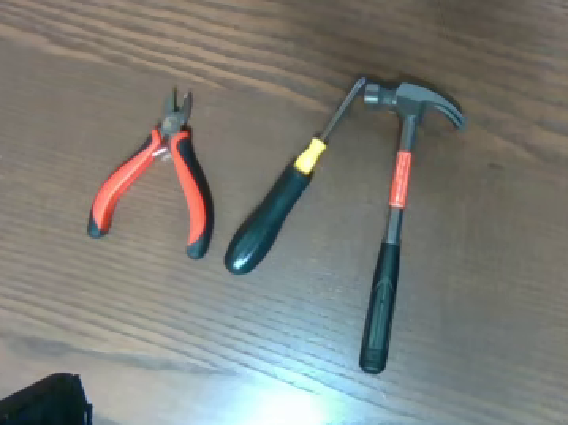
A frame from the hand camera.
> Estimate how far the black-and-yellow screwdriver @ (279, 212) lies from the black-handled steel hammer @ (388, 256) in the physical scene. Use a full sentence.
The distance of the black-handled steel hammer @ (388, 256) from the black-and-yellow screwdriver @ (279, 212) is about 2.9 inches.
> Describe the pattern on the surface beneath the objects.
The brown surface has a streaky wood-grain pattern.
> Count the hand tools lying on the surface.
Three tools
> Could you estimate how far the spot at (133, 250) is from the camera? Use a full sentence.
The spot at (133, 250) has a depth from the camera of 13.9 inches.
> Tell me the distance between the camera and the black-and-yellow screwdriver @ (279, 212). Use a full sentence.
The range from the camera to the black-and-yellow screwdriver @ (279, 212) is 13.0 inches.
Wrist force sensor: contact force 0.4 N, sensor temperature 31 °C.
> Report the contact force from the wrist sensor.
The contact force is 0.4 N.
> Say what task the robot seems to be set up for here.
Picking up hand tools
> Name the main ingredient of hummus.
Chickpeas
